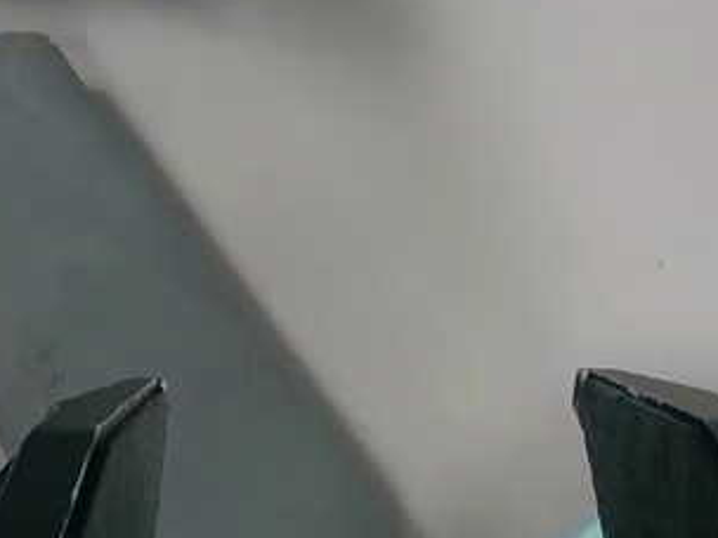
In camera coordinates, the point at (348, 116) has a depth of 24.5 cm.
The point at (355, 173) has a depth from the camera of 23.6 cm.
Between the point at (41, 310) and the point at (348, 116), the distance is 9.4 cm.
The point at (41, 310) is at a depth of 19.8 cm.
Looking at the point at (43, 114) and the point at (253, 15), the camera sits closer to the point at (43, 114).
The distance from the point at (253, 15) to the point at (43, 114) is 6.8 cm.
The distance from the camera to the point at (190, 12) comes out to 25.1 cm.
The point at (197, 211) has a depth from the camera of 22.5 cm.
